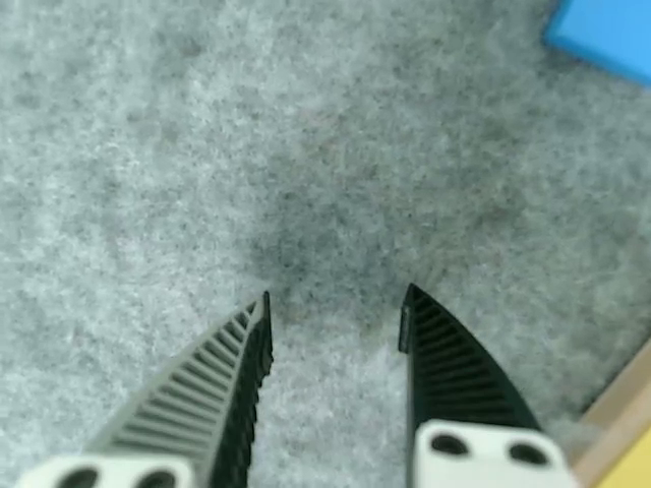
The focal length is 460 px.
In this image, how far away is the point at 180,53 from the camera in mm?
105

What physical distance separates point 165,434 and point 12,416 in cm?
8.9

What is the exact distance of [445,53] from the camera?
10.5 centimetres

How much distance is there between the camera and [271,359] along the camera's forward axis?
0.386 feet

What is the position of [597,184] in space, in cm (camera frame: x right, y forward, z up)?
(6.7, 11.3, 1.5)

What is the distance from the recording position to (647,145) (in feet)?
0.361

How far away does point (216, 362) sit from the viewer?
0.096m

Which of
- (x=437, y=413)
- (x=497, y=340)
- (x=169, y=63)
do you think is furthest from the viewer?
(x=497, y=340)

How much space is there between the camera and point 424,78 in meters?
0.106

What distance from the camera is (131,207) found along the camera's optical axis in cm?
11.6

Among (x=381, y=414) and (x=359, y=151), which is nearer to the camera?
(x=359, y=151)

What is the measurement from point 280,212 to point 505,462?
73mm

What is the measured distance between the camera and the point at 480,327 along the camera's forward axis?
126 millimetres

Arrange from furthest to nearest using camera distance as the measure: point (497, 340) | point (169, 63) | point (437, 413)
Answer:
point (497, 340)
point (169, 63)
point (437, 413)

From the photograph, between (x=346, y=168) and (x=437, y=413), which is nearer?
(x=437, y=413)

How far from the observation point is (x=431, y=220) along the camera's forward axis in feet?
0.384

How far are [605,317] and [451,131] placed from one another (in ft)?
0.221

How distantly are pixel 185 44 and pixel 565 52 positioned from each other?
0.086 m

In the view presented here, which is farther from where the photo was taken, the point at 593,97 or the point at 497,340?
the point at 497,340

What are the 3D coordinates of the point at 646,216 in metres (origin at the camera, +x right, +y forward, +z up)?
(0.081, 0.116, 0.008)

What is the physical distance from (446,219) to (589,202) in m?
0.035

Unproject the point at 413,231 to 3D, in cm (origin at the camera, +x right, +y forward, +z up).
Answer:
(2.3, 11.8, 0.4)

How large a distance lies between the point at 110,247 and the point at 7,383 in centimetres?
5.5
